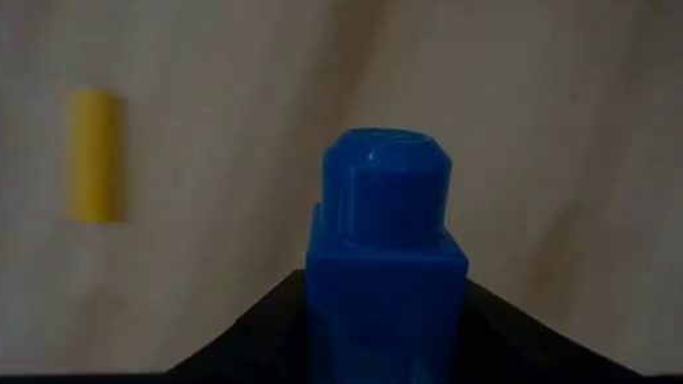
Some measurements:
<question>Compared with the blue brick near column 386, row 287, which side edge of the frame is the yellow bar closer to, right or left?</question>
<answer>left</answer>
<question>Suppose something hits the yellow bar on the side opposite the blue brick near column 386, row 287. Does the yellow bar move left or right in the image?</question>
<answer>right</answer>
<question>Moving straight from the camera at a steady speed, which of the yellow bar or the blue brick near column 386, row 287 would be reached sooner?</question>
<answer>the blue brick</answer>
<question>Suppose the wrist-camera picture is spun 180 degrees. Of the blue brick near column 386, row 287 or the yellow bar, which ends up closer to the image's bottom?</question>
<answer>the yellow bar</answer>
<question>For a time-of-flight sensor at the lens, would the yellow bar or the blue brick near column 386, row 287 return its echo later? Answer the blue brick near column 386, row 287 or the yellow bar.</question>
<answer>the yellow bar</answer>
